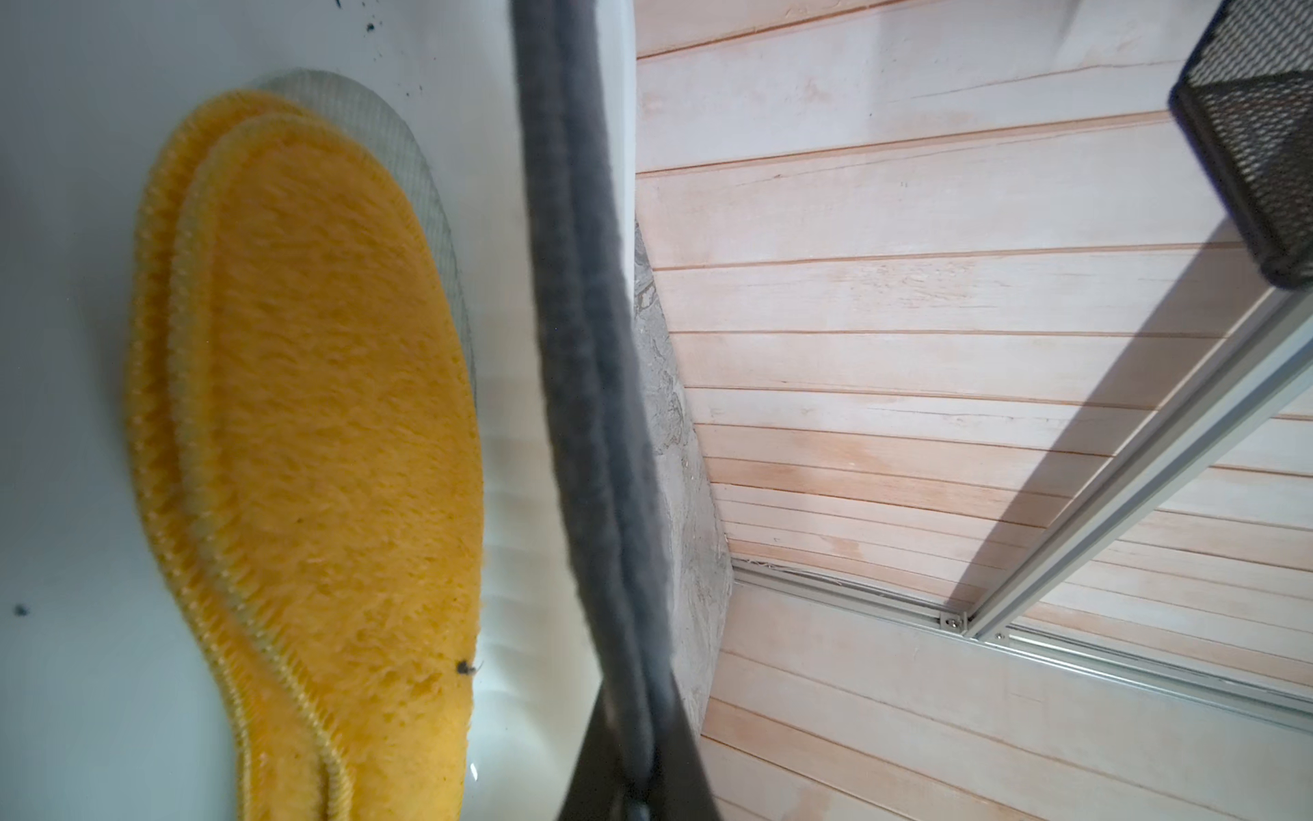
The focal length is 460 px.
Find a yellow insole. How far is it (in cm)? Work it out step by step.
Pixel: (321, 400)
Opposite edges: (183, 490), (479, 450)
Size in the image = sqrt((479 - 183)^2 + (490 - 450)^2) = 299 px
Real size ≈ 7.5 cm
Distance from the camera = focal length * real size / size in the image = 460 * 7.5 / 299 = 11.5 cm
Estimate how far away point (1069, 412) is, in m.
0.383
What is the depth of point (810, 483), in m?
0.579
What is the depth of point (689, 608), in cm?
53.6
